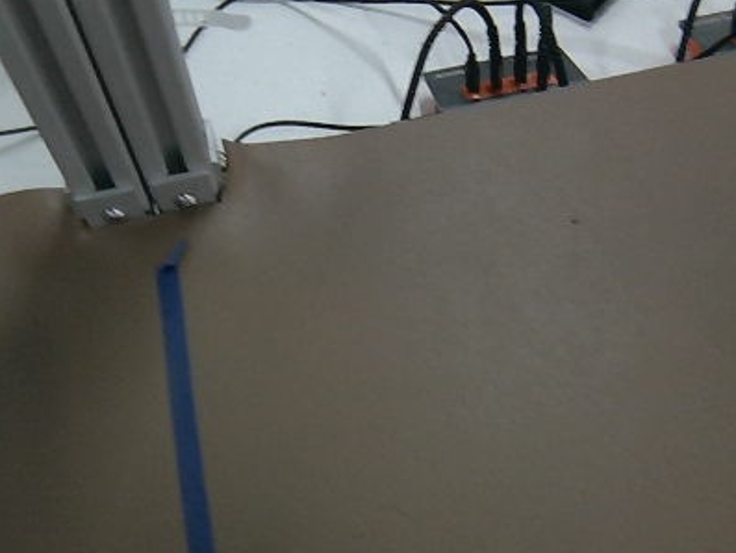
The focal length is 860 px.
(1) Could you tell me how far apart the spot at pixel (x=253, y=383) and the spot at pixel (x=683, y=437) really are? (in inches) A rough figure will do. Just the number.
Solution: 7
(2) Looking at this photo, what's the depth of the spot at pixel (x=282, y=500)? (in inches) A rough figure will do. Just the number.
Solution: 13
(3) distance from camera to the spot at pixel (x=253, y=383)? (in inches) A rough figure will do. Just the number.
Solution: 14
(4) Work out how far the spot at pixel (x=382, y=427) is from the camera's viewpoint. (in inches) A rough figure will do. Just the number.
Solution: 14
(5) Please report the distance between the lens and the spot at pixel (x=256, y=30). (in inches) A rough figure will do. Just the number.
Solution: 25
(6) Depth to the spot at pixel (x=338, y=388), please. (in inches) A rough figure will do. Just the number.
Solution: 14
